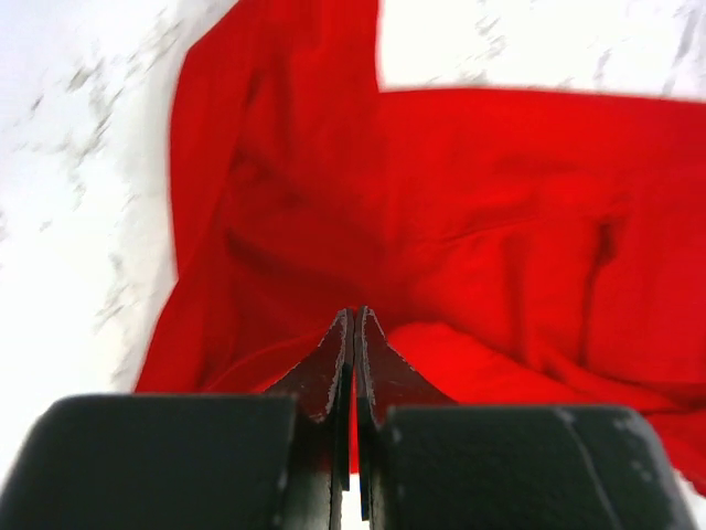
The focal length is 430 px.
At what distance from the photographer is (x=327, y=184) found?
0.763ft

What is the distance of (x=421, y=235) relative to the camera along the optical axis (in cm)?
27.3

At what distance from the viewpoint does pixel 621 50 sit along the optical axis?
318mm

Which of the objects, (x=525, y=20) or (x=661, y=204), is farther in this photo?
(x=661, y=204)

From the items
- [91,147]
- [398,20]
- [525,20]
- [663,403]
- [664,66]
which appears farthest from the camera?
[663,403]

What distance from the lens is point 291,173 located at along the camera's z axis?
0.747 ft

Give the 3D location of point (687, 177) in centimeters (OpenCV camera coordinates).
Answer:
(27.6, -7.5, 35.8)

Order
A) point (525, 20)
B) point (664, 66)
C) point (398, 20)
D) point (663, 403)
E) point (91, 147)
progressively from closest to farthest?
point (91, 147)
point (398, 20)
point (525, 20)
point (664, 66)
point (663, 403)

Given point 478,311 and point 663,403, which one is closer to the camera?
point 478,311

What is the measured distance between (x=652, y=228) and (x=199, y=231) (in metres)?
0.348

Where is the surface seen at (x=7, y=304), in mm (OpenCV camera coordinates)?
(-167, 18, 202)

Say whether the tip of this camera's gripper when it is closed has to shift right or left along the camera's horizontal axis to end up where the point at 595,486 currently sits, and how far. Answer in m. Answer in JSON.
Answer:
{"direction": "right", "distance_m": 0.018}

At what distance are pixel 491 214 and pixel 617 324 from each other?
16.6cm

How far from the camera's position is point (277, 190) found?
0.235 m

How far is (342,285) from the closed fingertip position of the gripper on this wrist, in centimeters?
11.1

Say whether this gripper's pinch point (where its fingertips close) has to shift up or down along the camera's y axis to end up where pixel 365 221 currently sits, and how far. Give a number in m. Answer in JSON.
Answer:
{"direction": "up", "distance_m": 0.045}

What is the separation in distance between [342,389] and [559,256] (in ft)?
0.939

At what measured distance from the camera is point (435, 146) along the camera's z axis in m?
0.268

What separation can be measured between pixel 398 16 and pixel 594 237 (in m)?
0.217

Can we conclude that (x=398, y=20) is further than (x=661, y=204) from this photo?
No

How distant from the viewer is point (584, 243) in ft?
1.080

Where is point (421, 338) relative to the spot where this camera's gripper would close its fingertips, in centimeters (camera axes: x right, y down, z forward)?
(4.3, 2.9, 13.7)

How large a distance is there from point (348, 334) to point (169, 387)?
0.152m

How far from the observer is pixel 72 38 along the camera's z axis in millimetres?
195

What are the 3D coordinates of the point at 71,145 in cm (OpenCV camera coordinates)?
(-13.6, -5.7, 20.2)

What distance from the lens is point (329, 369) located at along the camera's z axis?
9.1 centimetres

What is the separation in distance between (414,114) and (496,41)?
8.0 centimetres
